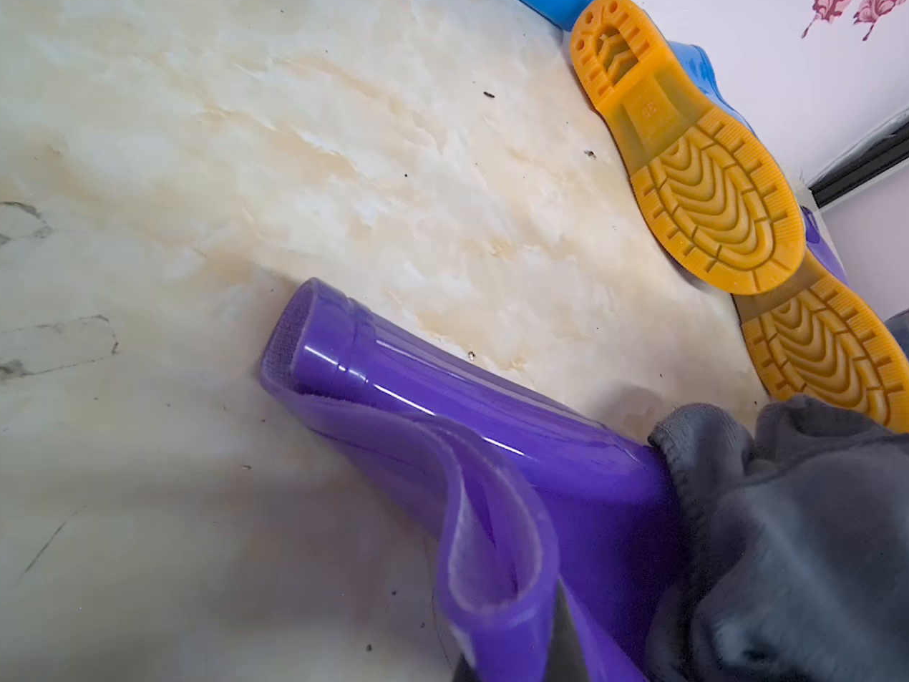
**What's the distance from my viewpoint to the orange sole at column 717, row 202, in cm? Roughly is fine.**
Roughly 33 centimeters from the viewpoint.

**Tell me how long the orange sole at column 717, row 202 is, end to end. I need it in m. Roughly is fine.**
Maybe 0.24 meters.

